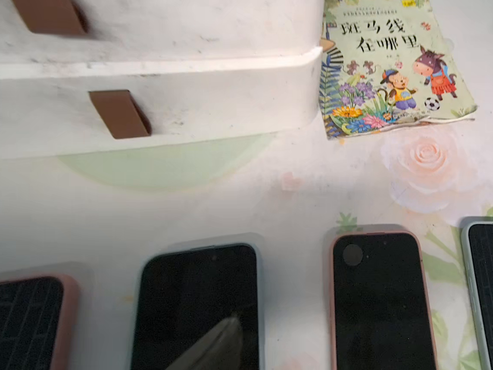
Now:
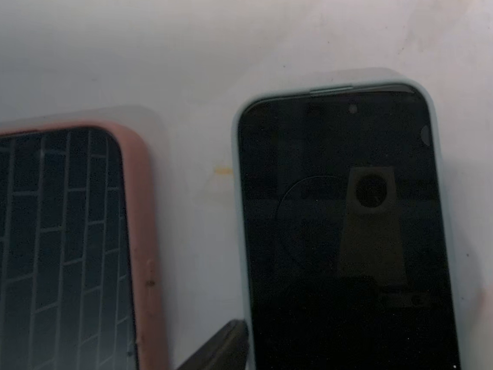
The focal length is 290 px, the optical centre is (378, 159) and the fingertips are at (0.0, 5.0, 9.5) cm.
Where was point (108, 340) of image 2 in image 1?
out of view
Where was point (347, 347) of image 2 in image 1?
out of view
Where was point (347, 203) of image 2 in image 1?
[202, 313]
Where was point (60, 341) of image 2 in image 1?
out of view
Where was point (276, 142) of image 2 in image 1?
[164, 278]
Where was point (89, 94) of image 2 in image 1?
[48, 256]
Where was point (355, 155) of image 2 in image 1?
[212, 283]
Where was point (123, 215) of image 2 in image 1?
[55, 331]
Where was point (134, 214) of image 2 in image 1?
[61, 329]
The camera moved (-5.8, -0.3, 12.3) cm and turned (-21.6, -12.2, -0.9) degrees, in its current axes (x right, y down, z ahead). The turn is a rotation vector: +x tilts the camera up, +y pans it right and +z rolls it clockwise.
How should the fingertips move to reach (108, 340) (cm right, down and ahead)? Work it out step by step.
Match in image 1: out of view, so can't triangulate
Estimated depth: about 9.6 cm
Right of the camera: about -9.0 cm
Down from the camera: about 5.6 cm
From the fingertips = (right, down, depth) - fingertips = (-9.0, 5.6, 9.6) - (0.0, 5.0, 9.5) = (-9.0, 0.6, 0.1) cm
Between the fingers? no
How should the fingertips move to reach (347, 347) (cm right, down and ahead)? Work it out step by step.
Match in image 1: out of view, so can't triangulate
Estimated depth: about 10.0 cm
Right of the camera: about -1.1 cm
Down from the camera: about 6.0 cm
From the fingertips = (right, down, depth) - fingertips = (-1.1, 6.0, 10.0) - (0.0, 5.0, 9.5) = (-1.1, 1.0, 0.5) cm
Between the fingers? maybe
